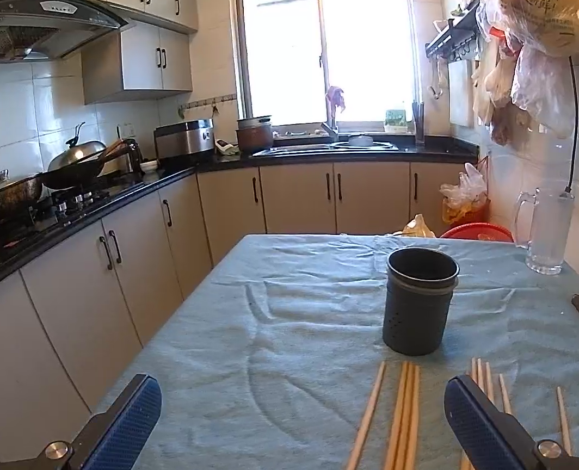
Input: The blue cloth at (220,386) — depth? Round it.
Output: Somewhere near 13 inches.
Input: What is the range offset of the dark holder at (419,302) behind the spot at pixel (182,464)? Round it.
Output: The dark holder at (419,302) is 4 inches farther back.
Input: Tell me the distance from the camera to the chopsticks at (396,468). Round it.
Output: Close to 8 inches.
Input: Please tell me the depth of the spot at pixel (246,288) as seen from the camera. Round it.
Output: Depth: 21 inches.
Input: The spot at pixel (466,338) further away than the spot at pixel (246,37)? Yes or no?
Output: no
